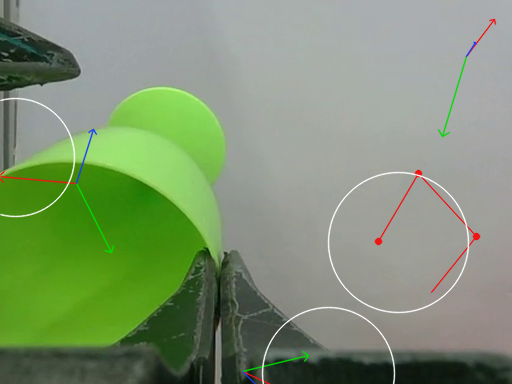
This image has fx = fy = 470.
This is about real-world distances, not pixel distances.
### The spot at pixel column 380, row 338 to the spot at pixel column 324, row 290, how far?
7 cm

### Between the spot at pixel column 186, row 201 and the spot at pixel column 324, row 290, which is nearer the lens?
the spot at pixel column 186, row 201

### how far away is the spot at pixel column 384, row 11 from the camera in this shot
39 cm

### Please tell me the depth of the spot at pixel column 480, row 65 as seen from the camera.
37 cm

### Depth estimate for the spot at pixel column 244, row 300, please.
10 cm

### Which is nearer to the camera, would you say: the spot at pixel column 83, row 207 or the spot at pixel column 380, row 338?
the spot at pixel column 83, row 207

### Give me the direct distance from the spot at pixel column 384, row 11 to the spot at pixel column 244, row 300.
35 cm

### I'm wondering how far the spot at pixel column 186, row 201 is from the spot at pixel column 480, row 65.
31 cm

